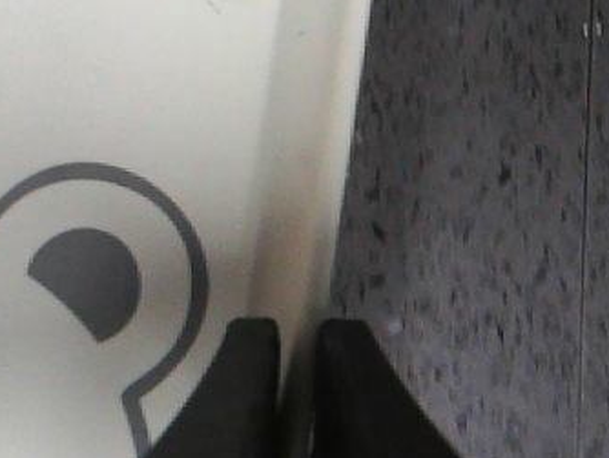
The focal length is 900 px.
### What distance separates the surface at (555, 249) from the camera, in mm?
204 mm, roughly.

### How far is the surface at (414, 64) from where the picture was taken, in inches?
About 8.7 in from the camera.

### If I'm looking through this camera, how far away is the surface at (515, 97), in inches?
About 7.4 in from the camera.

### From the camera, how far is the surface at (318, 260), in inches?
I'd estimate 5.5 in.

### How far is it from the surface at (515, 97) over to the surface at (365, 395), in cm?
The distance is about 10.8 cm.

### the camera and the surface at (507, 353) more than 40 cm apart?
No

